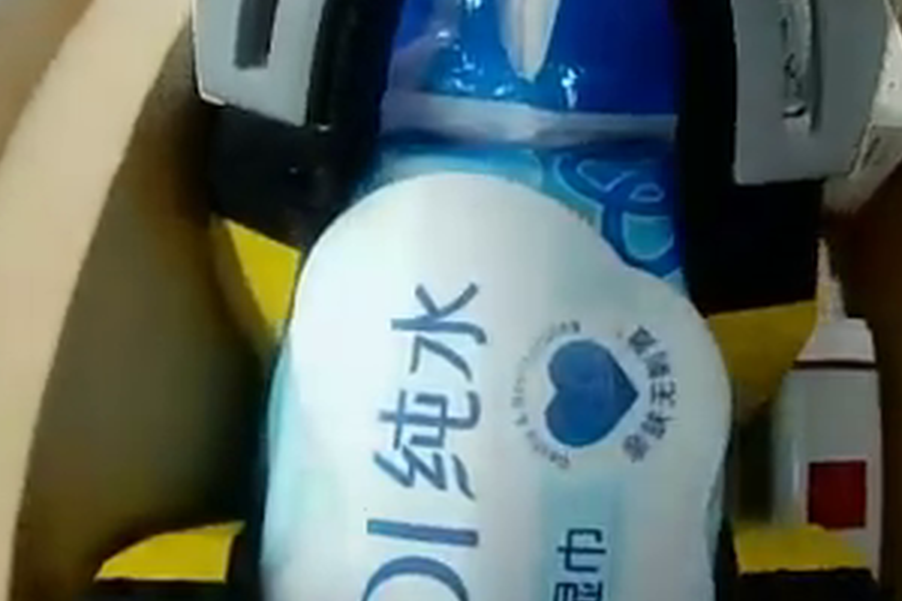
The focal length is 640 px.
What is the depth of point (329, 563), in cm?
9.1
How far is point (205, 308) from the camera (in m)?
0.111
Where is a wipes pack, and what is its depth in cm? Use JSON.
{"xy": [503, 404], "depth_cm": 9.8}
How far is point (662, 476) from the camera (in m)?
0.092
